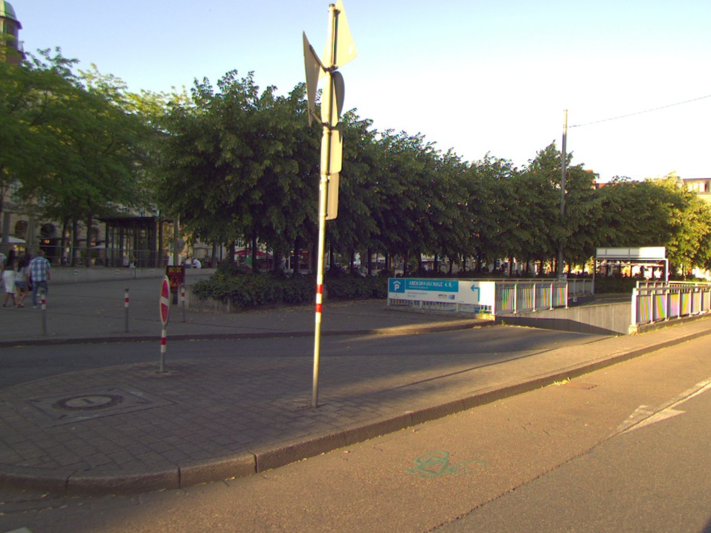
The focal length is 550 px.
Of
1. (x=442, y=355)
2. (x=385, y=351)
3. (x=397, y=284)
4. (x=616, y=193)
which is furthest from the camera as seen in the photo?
(x=616, y=193)

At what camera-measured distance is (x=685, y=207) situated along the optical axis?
1534 inches

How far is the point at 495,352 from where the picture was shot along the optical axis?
968cm

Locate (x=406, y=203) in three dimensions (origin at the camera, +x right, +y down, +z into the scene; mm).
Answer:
(2372, -2827, 25619)

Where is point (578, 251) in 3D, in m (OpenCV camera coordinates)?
(13.72, -0.89, 33.91)

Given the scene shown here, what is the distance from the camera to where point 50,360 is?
8.50m

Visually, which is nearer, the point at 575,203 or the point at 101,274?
the point at 101,274

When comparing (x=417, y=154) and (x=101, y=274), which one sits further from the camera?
(x=101, y=274)

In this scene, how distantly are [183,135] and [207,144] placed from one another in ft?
3.58

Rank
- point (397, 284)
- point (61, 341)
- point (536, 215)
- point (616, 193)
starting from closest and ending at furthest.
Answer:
point (61, 341) < point (397, 284) < point (536, 215) < point (616, 193)

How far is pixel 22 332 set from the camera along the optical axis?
35.9 feet

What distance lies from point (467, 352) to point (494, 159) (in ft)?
78.5

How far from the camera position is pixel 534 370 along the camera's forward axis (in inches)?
322

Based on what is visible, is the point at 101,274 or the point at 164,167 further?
the point at 101,274

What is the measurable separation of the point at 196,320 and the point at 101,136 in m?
27.3

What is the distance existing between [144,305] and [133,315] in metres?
2.13

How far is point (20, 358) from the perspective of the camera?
8.58 meters

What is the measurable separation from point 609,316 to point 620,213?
13536mm

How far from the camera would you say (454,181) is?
90.5 ft

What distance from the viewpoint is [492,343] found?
11.4 metres

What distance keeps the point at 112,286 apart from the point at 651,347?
67.0 ft

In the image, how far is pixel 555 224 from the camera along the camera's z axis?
31.9 metres

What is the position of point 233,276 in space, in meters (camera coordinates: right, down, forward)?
(-3.68, 0.29, 16.33)
